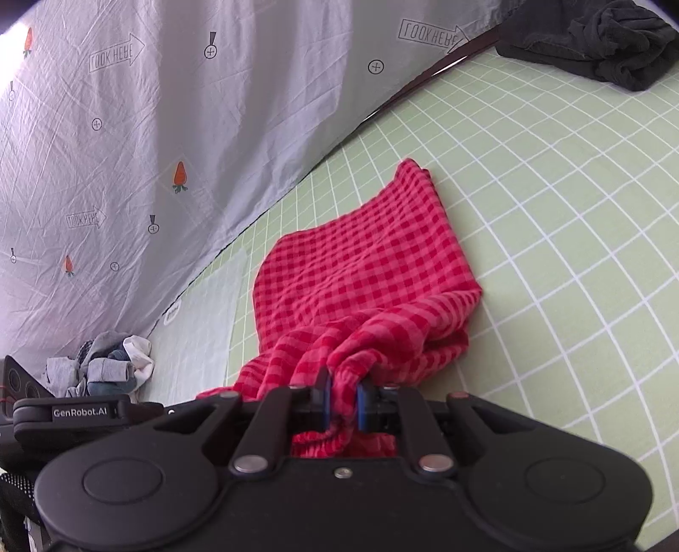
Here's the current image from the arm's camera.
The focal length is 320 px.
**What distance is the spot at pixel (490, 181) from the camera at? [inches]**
11.2 inches

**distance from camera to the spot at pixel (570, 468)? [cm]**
4.5 centimetres

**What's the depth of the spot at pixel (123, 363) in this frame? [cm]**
56.1 centimetres

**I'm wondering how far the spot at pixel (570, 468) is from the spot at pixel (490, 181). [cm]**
30.0 centimetres

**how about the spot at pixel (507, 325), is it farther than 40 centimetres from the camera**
no

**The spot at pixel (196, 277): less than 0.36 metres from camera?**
no

